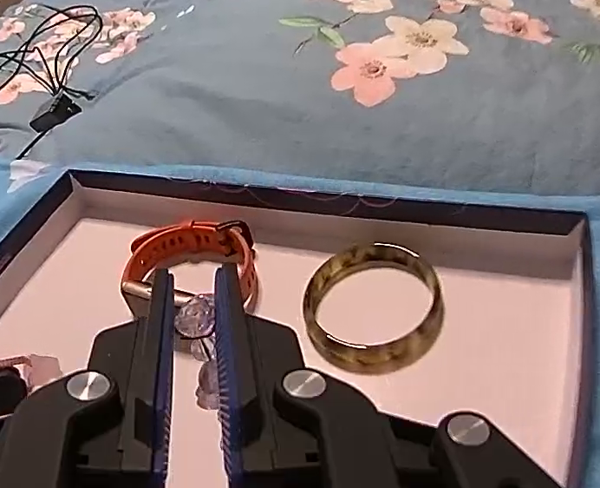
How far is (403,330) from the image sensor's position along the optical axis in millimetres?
228

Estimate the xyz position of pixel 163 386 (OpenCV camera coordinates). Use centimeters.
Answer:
(-2.2, 2.4, 8.5)

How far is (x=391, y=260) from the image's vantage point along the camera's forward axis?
9.98 inches

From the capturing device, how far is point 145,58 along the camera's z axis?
58.9cm

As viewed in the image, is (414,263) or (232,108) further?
(232,108)

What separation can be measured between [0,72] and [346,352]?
0.85 m

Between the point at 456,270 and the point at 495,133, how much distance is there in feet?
0.68

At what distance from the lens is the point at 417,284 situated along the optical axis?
9.55 inches

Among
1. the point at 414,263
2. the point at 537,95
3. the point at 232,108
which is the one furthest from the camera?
the point at 232,108

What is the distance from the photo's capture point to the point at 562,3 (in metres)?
0.58

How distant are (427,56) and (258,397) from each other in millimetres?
453

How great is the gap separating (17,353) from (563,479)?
0.26 meters

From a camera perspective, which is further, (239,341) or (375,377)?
(375,377)

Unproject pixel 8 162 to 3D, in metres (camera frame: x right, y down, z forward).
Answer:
(-0.240, -0.062, 0.389)

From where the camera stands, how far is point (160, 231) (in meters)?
0.27

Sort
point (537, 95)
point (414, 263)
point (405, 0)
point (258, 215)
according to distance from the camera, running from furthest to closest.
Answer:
point (405, 0)
point (537, 95)
point (258, 215)
point (414, 263)

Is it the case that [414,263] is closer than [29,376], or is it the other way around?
[29,376]

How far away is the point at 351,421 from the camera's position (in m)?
0.08

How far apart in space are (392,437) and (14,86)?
84.7 cm

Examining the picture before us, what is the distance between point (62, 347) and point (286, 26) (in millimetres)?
413

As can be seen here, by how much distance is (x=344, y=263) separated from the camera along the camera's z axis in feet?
0.83

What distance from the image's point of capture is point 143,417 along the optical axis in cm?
7.7

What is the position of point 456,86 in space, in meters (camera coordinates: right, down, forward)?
(0.142, -0.131, 0.441)
